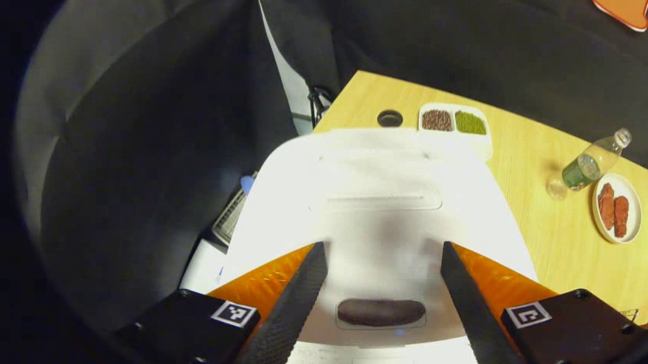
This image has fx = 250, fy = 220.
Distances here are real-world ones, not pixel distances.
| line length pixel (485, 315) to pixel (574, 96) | 0.641 meters. |
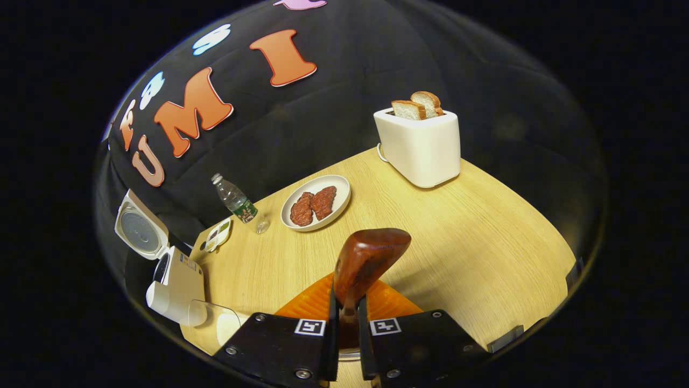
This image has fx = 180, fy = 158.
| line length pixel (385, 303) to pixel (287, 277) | 0.272 meters. |
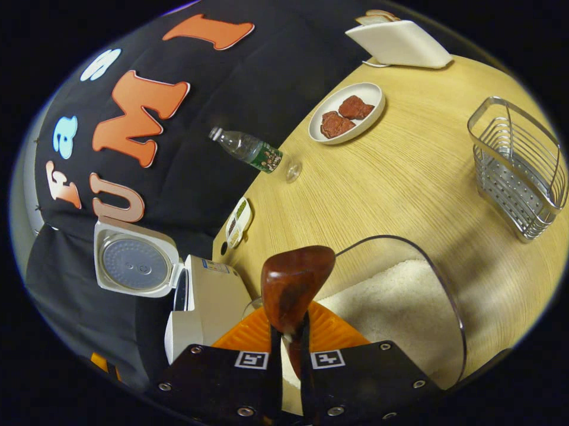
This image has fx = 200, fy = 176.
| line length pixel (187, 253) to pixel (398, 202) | 0.852 meters. |
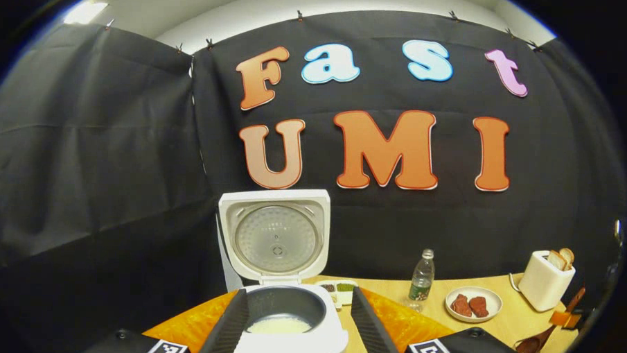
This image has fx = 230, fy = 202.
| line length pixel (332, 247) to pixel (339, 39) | 1.026 meters. |
